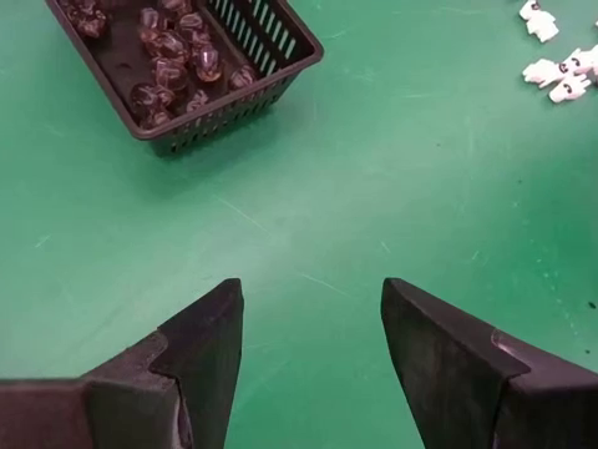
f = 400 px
> How far back from the lens is the spot at pixel (113, 176)?
22.5 cm
> From where this photo was taken, how far away is the spot at pixel (355, 262)?
23.8 cm
> Checking: how far is the spot at pixel (136, 35) from my camera right now?
25.3 cm
> Find the distance between the spot at pixel (262, 252) and the camera.
22.8 cm
> 20 cm: is the spot at pixel (568, 354) farther than that from the camera? Return a boolean.
true
